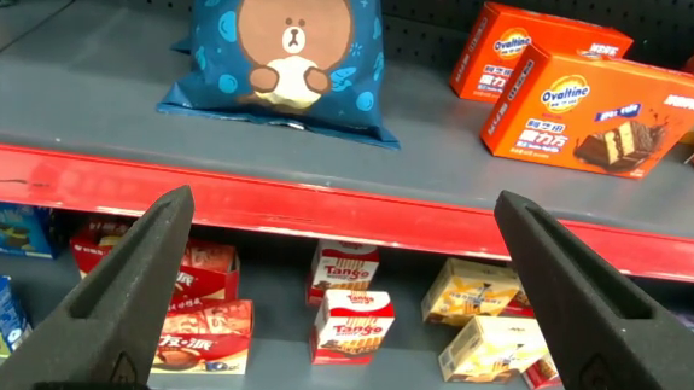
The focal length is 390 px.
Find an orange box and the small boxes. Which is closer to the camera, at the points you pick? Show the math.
Orange box: pixel (593, 98), depth: about 35.3 cm
Small boxes: pixel (350, 321), depth: about 56.0 cm
Comparison: 35.3 < 56.0
Closer: orange box
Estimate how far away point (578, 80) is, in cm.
34.2
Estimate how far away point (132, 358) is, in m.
0.080
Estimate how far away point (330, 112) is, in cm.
34.2
